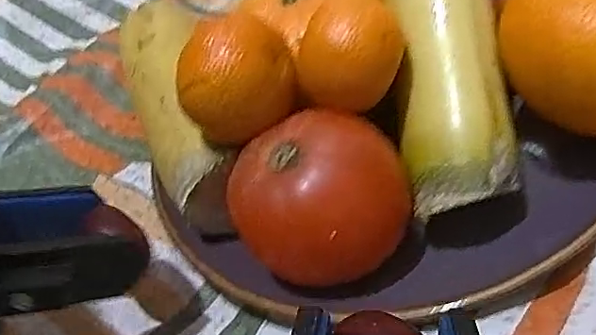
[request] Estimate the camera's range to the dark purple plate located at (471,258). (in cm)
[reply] 16.6cm
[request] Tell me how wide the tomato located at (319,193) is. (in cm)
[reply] 4.9cm
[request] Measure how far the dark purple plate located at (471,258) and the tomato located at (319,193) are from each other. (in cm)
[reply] 4.9cm
